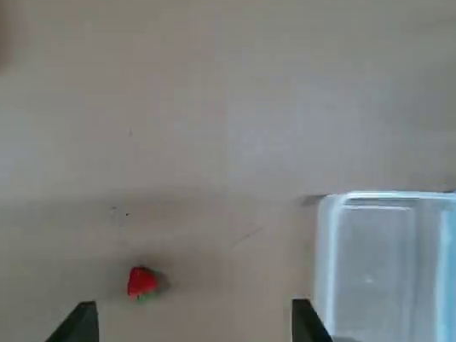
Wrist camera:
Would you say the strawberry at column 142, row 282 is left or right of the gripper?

I'm going with left.

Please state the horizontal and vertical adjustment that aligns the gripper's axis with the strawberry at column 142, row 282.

It's 6.7 centimeters left and 6.5 centimeters down in the gripper's frame.

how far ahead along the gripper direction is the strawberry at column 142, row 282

17.5 centimeters forward.

